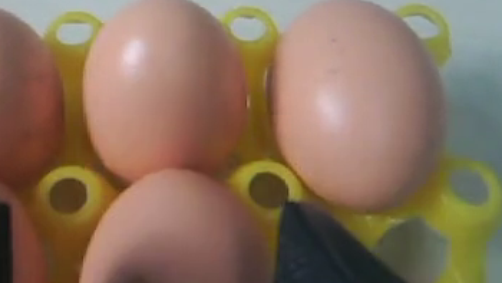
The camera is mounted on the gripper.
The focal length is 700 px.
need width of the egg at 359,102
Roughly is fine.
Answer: 4cm
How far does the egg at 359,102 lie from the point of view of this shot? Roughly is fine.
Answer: 16cm
